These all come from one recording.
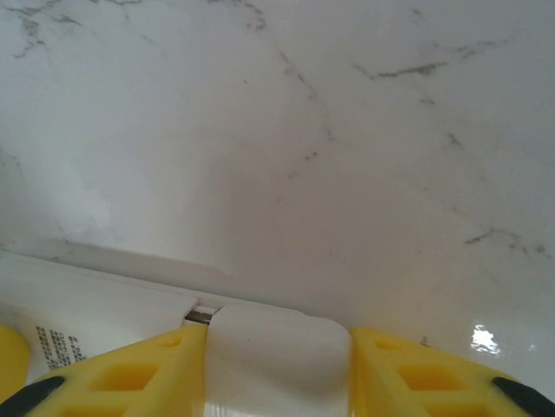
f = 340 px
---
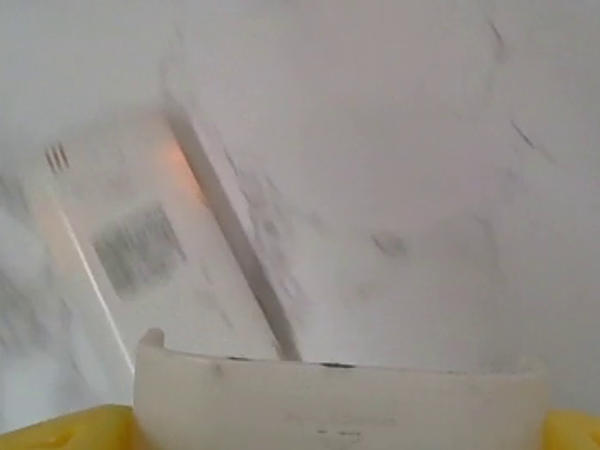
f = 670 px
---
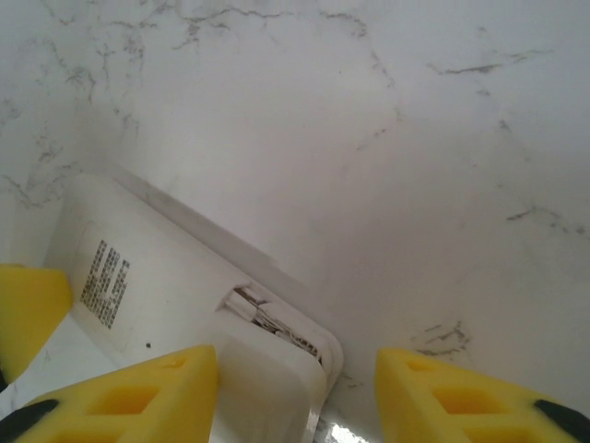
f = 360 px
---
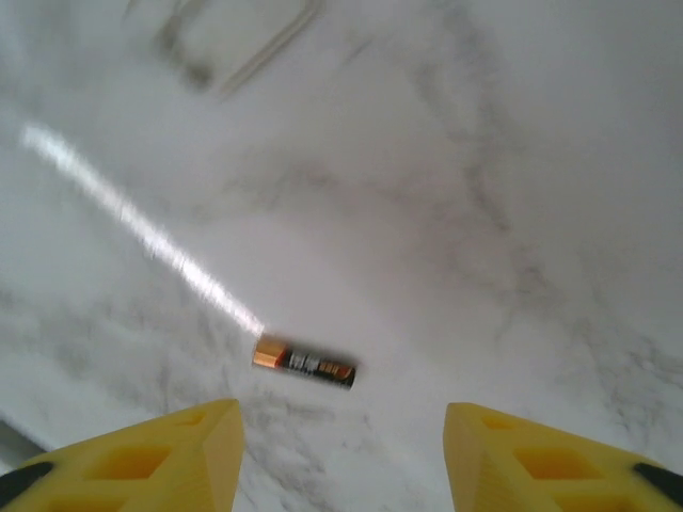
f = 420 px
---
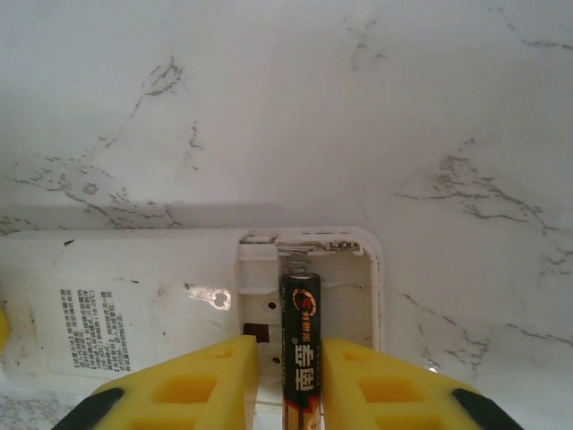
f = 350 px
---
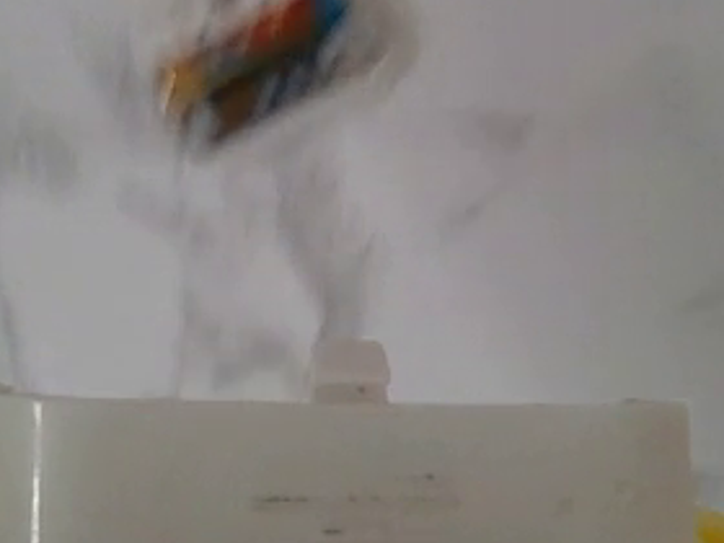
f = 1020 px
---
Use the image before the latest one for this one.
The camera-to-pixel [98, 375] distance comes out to 10.6 cm.
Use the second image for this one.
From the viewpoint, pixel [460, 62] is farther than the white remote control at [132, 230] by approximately 4.2 cm.
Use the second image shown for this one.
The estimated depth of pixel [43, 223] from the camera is 22.4 cm.
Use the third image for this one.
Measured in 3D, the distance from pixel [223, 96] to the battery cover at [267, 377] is 9.6 cm.
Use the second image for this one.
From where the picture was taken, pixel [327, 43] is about 26.3 cm away.
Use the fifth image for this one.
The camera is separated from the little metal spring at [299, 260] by 9.8 cm.
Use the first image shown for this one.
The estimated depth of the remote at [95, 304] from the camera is 10.3 cm.
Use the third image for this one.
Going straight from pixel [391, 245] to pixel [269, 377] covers 4.7 cm.
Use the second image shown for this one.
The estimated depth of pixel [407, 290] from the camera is 24.7 cm.
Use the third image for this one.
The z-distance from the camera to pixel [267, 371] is 9.0 cm.
